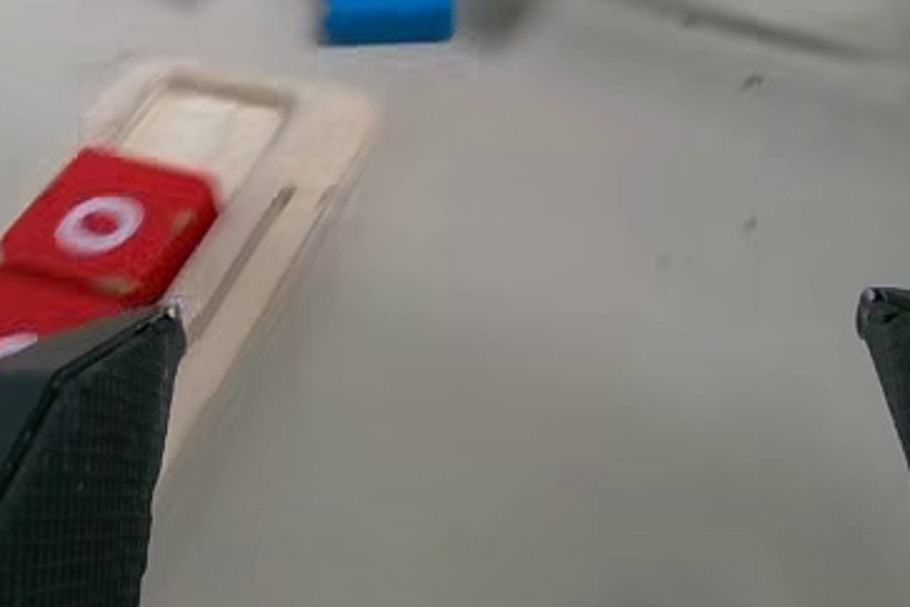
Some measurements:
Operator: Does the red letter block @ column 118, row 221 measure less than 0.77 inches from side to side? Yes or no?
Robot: no
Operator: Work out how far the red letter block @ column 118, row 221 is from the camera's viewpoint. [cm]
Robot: about 18.4 centimetres
